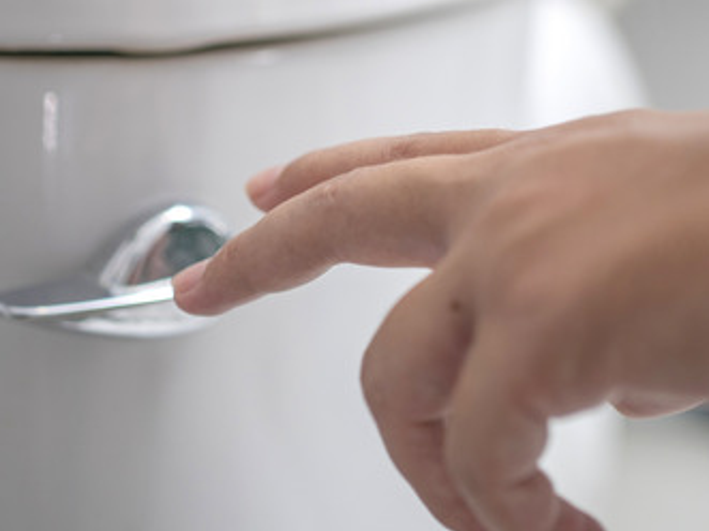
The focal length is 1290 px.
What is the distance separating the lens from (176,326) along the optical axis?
0.36m

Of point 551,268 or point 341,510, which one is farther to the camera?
point 341,510

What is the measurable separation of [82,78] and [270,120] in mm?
59

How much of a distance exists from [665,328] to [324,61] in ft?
0.61

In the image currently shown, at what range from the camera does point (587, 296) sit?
24 centimetres

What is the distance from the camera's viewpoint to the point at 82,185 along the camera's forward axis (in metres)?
0.36

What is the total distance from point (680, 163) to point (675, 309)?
1.2 inches

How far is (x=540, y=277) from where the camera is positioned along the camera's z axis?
242mm

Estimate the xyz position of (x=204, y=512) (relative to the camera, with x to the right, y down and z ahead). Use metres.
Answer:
(-0.05, 0.07, 0.40)

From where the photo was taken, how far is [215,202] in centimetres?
38

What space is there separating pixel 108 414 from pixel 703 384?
20 centimetres

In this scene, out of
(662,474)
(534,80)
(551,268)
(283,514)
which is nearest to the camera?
(551,268)

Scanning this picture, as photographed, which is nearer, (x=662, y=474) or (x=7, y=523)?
(x=7, y=523)

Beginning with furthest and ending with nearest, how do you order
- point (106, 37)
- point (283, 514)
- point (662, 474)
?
point (662, 474)
point (283, 514)
point (106, 37)

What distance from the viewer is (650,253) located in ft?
0.76

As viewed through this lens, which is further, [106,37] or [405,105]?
[405,105]

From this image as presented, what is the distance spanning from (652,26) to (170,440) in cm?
89

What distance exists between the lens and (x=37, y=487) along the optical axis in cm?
38

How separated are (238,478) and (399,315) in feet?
0.49

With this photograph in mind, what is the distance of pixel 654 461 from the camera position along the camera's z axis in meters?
0.99

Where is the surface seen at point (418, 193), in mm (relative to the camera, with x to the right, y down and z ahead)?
(14, -16, 280)

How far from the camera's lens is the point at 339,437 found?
1.42 feet

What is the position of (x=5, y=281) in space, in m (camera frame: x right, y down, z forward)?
(-0.10, 0.00, 0.36)
